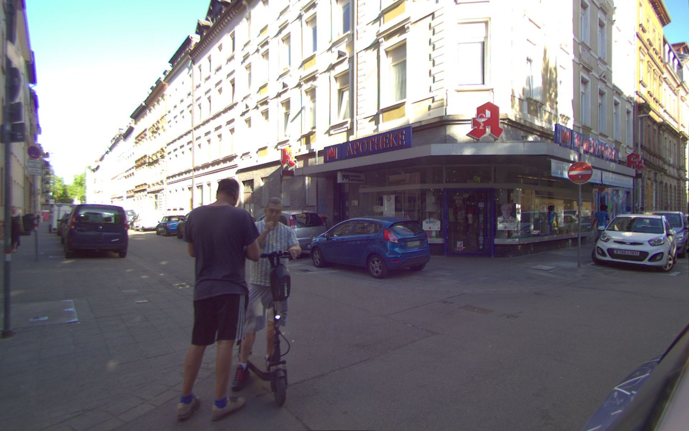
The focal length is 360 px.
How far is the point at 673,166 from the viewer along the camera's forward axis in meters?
29.6

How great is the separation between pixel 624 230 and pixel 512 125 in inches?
169

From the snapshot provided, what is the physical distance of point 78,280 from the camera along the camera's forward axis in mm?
8046

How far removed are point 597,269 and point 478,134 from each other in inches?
179

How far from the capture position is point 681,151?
31949mm

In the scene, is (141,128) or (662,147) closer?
(662,147)

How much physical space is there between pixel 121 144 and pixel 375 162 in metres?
67.3

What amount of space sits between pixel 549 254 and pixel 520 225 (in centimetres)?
128

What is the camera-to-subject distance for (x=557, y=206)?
15.9m

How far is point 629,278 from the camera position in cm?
805

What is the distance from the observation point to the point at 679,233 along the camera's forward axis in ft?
34.2

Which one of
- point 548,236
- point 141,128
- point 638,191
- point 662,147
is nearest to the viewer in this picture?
point 548,236

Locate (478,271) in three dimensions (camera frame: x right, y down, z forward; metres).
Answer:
(3.55, 1.48, 9.15)

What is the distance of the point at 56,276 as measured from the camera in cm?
850

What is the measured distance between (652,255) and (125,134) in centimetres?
6831

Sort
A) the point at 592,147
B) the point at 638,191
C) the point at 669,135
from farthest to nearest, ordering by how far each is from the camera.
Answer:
the point at 669,135, the point at 638,191, the point at 592,147

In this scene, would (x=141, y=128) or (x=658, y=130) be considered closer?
(x=658, y=130)

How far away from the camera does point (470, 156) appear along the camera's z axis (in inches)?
421

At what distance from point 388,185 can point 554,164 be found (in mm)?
7265

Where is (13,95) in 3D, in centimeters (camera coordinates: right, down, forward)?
(-400, -136, 436)

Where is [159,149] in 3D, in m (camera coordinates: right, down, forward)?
(-20.79, -6.88, 41.11)

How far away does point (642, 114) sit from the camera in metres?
21.4
